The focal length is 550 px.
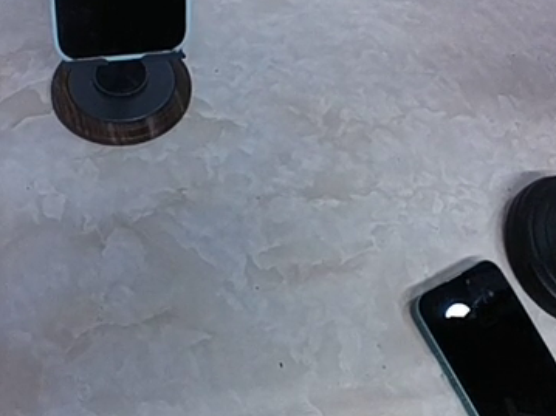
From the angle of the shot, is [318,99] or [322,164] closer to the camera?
[322,164]

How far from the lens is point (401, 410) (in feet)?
0.925

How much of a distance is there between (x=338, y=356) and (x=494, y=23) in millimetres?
378

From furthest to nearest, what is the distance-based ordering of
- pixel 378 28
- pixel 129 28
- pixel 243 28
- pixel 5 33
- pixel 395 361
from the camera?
pixel 378 28 > pixel 243 28 > pixel 5 33 > pixel 395 361 > pixel 129 28

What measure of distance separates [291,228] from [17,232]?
0.160m

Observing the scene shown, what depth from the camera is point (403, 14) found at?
0.459m

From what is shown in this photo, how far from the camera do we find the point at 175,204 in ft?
1.035

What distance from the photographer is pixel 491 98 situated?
1.410 ft

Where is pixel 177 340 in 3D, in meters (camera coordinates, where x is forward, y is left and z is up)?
(0.276, 0.053, -0.069)

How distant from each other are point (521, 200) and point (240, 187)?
0.654 feet

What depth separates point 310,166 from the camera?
0.351 meters

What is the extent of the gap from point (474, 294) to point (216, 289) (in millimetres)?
156

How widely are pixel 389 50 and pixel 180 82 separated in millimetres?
179

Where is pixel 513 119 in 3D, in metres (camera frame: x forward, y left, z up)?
(0.424, -0.196, 0.073)

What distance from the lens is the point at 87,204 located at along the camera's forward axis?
30.2 cm

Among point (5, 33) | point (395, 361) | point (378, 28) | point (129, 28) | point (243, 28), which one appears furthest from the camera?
point (378, 28)

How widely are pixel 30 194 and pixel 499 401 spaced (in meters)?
0.298

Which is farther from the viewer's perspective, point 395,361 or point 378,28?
point 378,28

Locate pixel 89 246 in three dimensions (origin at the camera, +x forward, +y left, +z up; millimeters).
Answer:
(290, 104, -22)

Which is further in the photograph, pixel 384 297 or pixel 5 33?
pixel 5 33

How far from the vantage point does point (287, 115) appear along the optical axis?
36.8 centimetres

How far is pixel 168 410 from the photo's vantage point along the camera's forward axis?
25.7cm

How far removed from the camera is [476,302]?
317 millimetres
